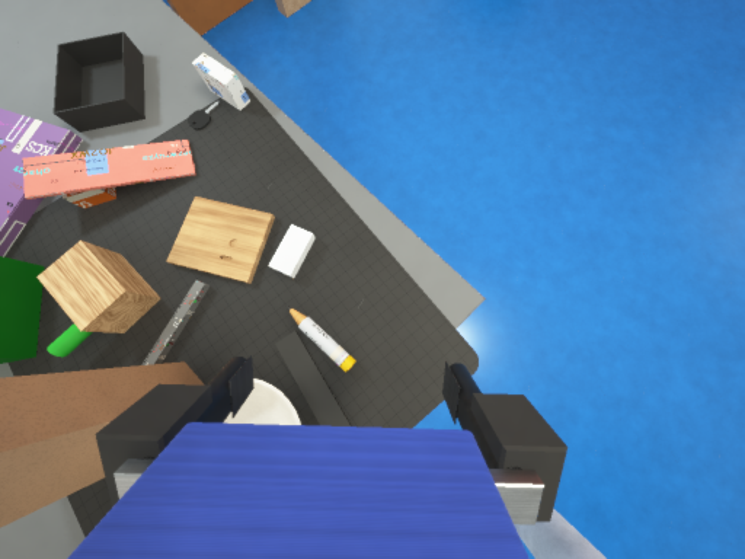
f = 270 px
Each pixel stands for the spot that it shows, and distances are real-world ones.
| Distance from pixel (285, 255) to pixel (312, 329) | 8.7 centimeters |
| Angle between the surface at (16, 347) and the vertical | 0° |
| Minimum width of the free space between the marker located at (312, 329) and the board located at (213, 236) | 5.2 centimeters |
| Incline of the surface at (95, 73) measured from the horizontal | 0° |
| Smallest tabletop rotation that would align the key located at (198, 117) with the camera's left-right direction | 50° |
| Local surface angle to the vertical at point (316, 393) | 90° |
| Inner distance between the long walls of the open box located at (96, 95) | 8.3 centimeters |
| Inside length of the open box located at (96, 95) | 10.8 centimeters |
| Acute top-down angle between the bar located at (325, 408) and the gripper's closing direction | 55° |
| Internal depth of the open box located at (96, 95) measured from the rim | 2.9 centimeters |
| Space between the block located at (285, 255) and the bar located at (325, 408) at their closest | 5.8 centimeters |
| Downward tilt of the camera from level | 77° |
